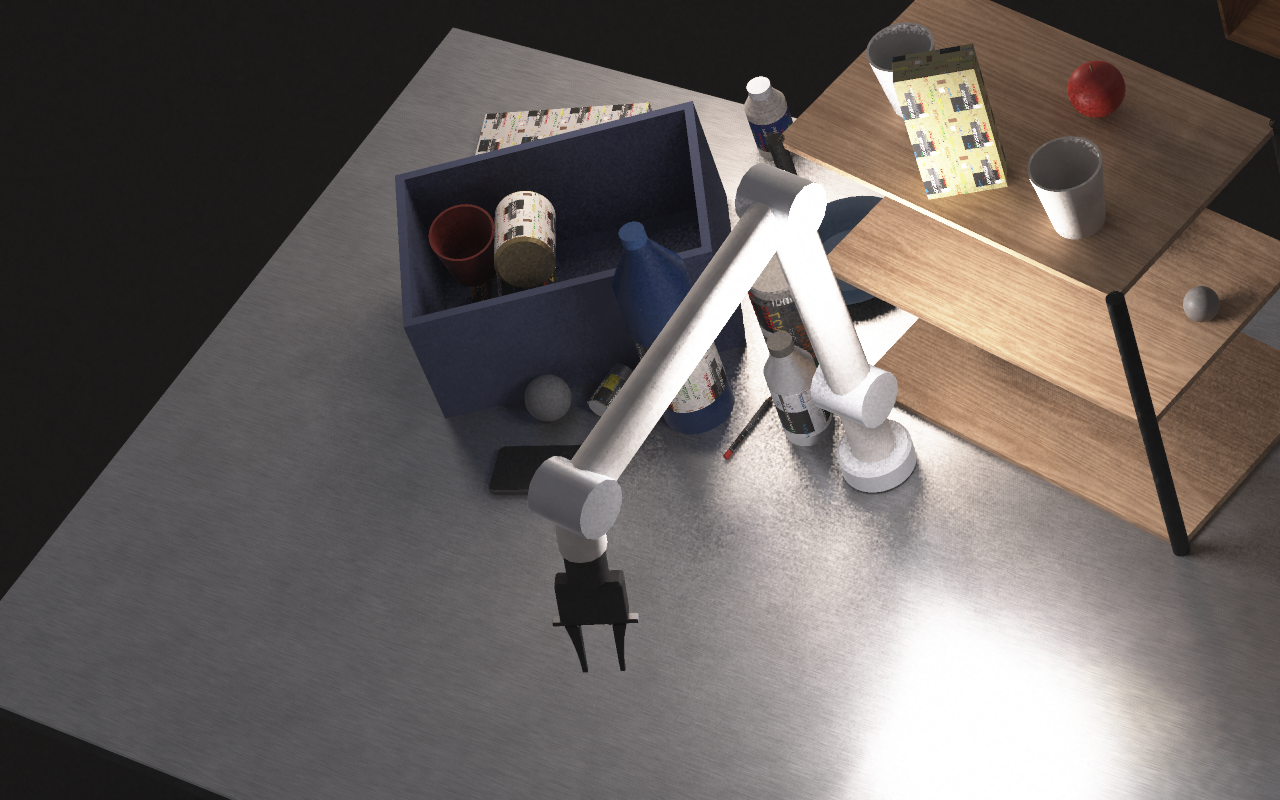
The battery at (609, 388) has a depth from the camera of 16 ft.
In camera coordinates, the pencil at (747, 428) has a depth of 16 ft.
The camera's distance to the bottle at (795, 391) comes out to 16 ft.
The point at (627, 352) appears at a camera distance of 16 ft.
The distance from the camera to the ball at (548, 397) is 16 ft.
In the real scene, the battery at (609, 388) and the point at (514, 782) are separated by 2 ft, point to point.
